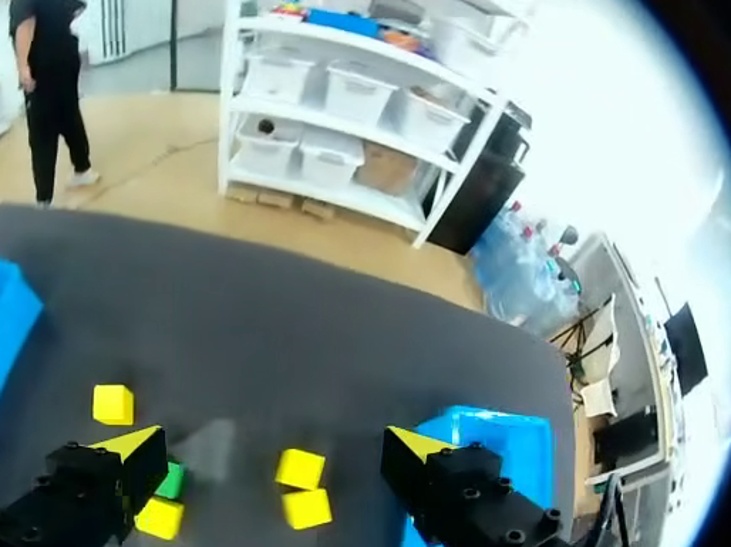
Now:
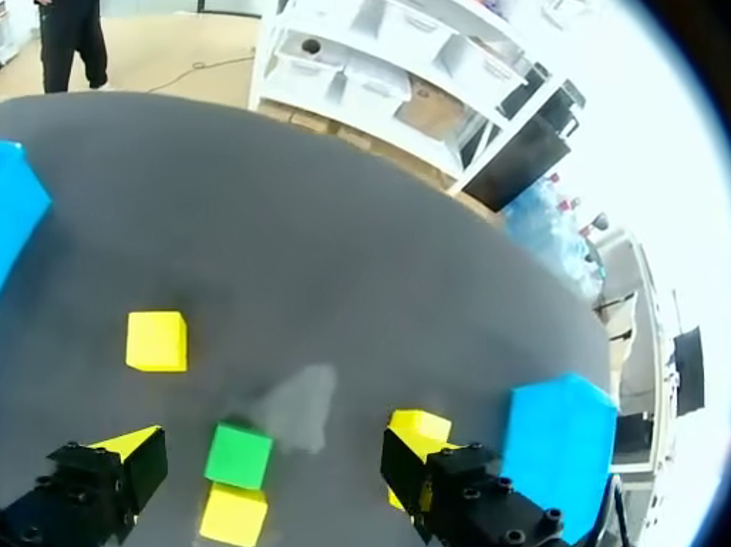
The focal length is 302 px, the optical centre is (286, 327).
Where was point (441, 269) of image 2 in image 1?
[331, 336]
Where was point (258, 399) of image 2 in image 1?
[181, 443]
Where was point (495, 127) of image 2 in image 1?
[448, 172]
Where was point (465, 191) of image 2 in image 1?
[430, 240]
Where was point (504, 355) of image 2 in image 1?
[402, 399]
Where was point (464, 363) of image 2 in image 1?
[354, 410]
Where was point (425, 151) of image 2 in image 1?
[386, 210]
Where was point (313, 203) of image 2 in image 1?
[222, 301]
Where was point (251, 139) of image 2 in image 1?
[180, 253]
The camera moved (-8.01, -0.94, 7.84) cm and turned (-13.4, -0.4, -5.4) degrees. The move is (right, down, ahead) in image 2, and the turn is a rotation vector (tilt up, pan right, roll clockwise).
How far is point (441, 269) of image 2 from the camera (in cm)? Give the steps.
Same point in image 1: (331, 336)
Lens distortion: too large to triangulate
Depth ≈ 22.9 cm
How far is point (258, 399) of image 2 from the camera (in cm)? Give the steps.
Same point in image 1: (181, 443)
Lens distortion: too large to triangulate
Depth ≈ 17.8 cm
